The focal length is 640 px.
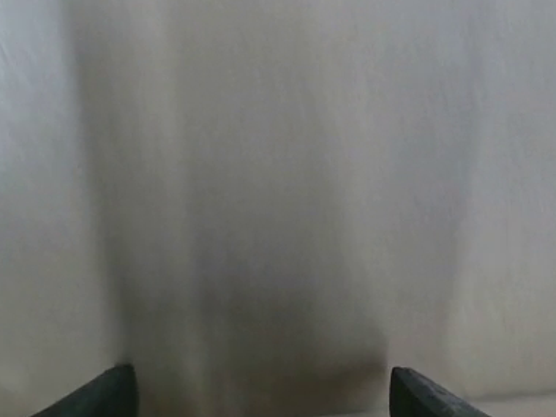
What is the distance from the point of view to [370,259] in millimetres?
141

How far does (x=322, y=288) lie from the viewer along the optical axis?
0.473ft

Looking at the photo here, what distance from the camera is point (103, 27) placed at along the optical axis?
11.2 centimetres

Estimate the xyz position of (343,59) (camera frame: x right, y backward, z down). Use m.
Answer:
(0.012, -0.119, -0.028)

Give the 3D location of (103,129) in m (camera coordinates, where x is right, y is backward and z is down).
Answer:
(-0.033, -0.121, -0.015)

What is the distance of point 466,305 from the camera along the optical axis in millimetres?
151

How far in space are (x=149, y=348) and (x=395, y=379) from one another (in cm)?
5.7

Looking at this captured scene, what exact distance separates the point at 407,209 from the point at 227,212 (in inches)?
1.51

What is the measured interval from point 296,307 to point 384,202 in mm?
32

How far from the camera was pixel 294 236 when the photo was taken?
0.449ft

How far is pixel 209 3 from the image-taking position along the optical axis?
0.112 metres

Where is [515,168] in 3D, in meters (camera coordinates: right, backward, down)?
(0.050, -0.134, -0.008)

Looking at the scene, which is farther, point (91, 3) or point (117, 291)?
point (117, 291)

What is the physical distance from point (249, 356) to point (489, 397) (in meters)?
0.066

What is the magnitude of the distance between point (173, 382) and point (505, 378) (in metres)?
0.085

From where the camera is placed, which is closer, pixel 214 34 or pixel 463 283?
pixel 214 34

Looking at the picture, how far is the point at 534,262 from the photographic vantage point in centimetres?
14.7

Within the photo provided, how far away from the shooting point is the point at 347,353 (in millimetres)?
154

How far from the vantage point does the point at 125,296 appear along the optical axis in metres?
0.140

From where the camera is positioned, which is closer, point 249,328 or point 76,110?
point 76,110

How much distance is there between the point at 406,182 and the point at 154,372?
7.4 cm
